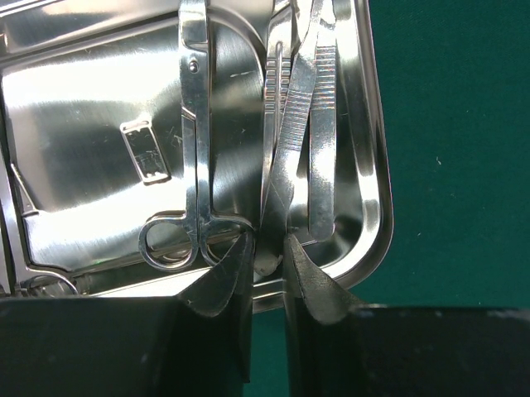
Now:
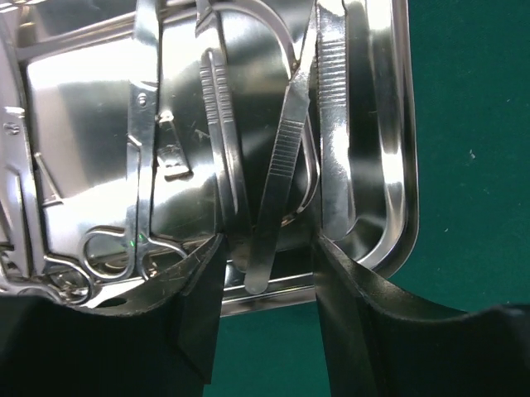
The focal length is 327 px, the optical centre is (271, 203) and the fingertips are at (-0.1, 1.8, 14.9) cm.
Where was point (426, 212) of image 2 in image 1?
[399, 217]
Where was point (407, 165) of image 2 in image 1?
[378, 172]
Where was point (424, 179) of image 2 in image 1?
[396, 184]
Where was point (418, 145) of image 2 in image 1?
[389, 153]
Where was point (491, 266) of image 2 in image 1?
[462, 269]
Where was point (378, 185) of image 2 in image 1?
[356, 189]
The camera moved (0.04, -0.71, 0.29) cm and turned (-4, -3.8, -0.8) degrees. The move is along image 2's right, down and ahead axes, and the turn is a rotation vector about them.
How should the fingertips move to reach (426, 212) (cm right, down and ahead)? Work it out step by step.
Match in image 1: (399, 217)
Lens distortion: small
With the camera's turn undone = (399, 217) rotated by (4, 3.8, 0.8) degrees = (425, 196)
Shift in y = 196 − 212 = -16 px
Pixels from centre = 196 − 203 = -7 px
Depth = (focal length × move down − pixels from centre × move ahead) / shift = (327 × (-0.71) − (-7) × 0.29) / (-16) = (-232.17 − (-2.03)) / (-16) = -230.14 / (-16) = 14.4 cm
Right of the camera = (x − centre x) × depth / focal length = (426 − 271) × 14.4 / 327 = 6.8 cm
Down from the camera = (y − centre y) × depth / focal length = (212 − 203) × 14.4 / 327 = 0.4 cm
Offset = (right, down, depth) − fingertips = (6.8, 0.4, 14.4) − (-0.1, 1.8, 14.9) = (6.9, -1.4, -0.5) cm
If I closed now, would that point be between the fingertips? no
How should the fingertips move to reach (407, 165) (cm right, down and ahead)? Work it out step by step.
Match in image 1: (378, 172)
Lens distortion: small
With the camera's turn undone = (378, 172) rotated by (4, 3.8, 0.8) degrees = (404, 149)
Shift in y = 149 − 165 = -16 px
Pixels from centre = 149 − 203 = -54 px
Depth = (focal length × move down − pixels from centre × move ahead) / shift = (327 × (-0.71) − (-54) × 0.29) / (-16) = (-232.17 − (-15.66)) / (-16) = -216.51 / (-16) = 13.5 cm
Right of the camera = (x − centre x) × depth / focal length = (407 − 271) × 13.5 / 327 = 5.6 cm
Down from the camera = (y − centre y) × depth / focal length = (165 − 203) × 13.5 / 327 = -1.6 cm
Offset = (right, down, depth) − fingertips = (5.6, -1.6, 13.5) − (-0.1, 1.8, 14.9) = (5.7, -3.4, -1.4) cm
If I closed now, would that point be between the fingertips? no
